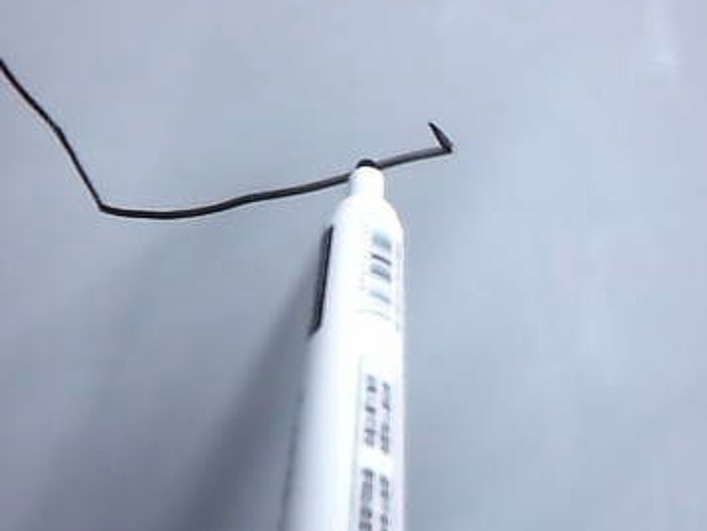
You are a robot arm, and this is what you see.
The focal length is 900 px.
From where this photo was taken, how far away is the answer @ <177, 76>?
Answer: Around 22.3 centimetres
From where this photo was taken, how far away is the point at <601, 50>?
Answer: Around 19.6 centimetres
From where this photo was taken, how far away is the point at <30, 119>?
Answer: Around 23.9 centimetres
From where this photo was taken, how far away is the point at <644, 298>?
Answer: Around 23.0 centimetres
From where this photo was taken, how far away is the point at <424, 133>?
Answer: Around 21.7 centimetres
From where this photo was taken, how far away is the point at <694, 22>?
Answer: Around 18.8 centimetres
